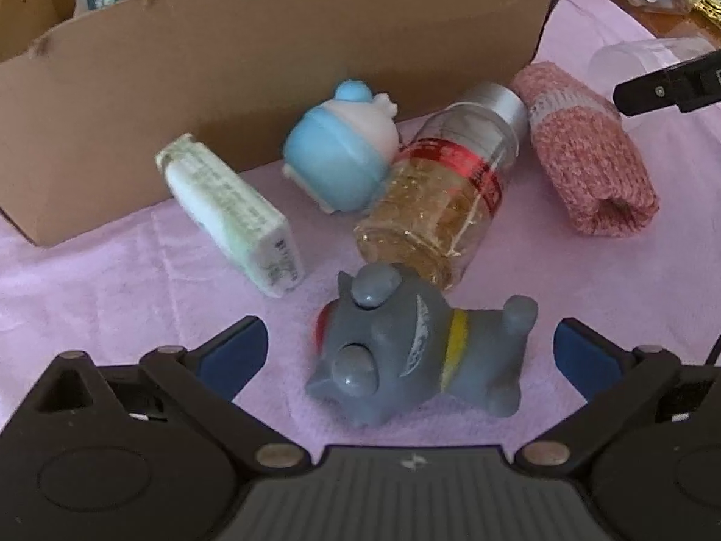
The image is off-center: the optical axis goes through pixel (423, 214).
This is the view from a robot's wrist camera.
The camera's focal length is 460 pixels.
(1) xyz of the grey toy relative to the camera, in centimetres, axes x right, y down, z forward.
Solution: (0.0, 4.1, 12.8)
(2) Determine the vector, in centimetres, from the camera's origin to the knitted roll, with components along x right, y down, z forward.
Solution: (7.2, -2.3, 17.6)
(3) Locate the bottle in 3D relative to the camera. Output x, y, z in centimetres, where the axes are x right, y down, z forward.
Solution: (1.2, -0.6, 15.7)
